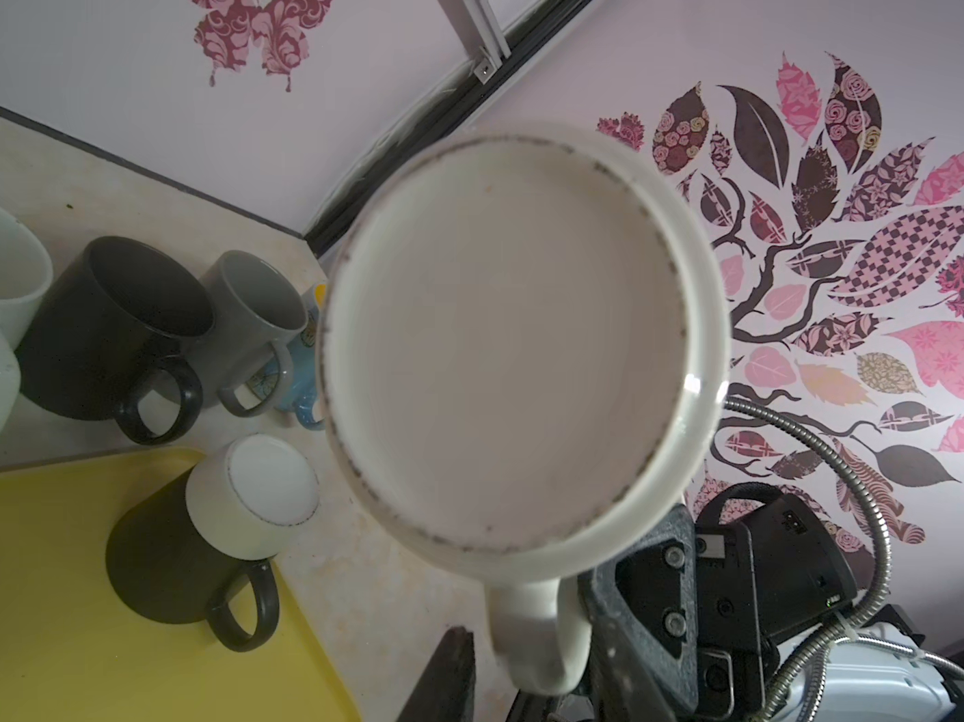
If a wipe transition reveals the image starting from the left edge, is the gripper revealed before or after the mug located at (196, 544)?
A. before
B. after
B.
In a per-half count of items, which half's total, right or left, does the mug not add to?
A. left
B. right
B.
If the yellow tray located at (46, 704) slid sideways at a constant speed, which way, right or left, would get it out of the photo later?
A. right
B. left
A.
